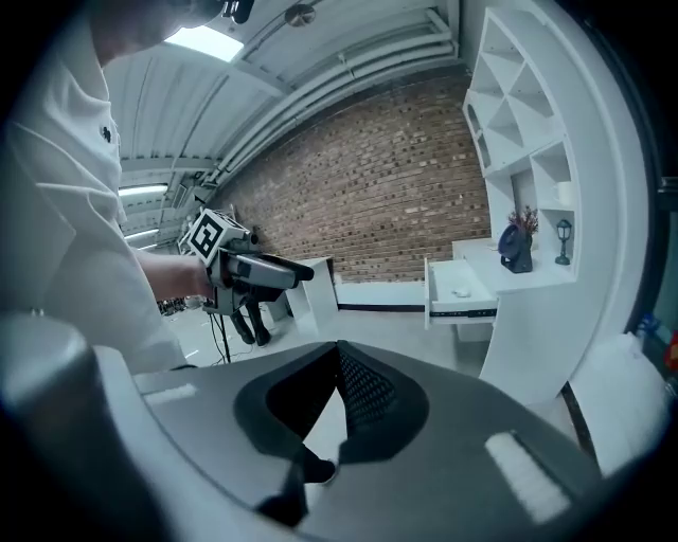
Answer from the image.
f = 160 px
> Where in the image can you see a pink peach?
I don't see any pink peach in this image.
> Find the brick wall and give the pixel.
<381, 200>
> Is a grey floor visible?
Yes.
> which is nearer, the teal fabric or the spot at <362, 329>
I can't see the teal fabric here.
